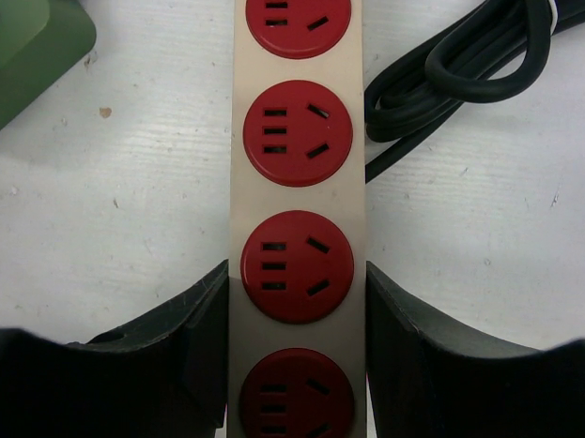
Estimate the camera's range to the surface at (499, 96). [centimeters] 12.7
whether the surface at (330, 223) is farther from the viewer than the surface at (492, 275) No.
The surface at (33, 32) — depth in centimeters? 16.1
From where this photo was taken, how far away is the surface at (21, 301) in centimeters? 21.3
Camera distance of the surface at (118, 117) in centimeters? 19.2
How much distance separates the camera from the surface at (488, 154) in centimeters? 17.0
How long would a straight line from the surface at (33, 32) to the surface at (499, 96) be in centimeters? 19.0
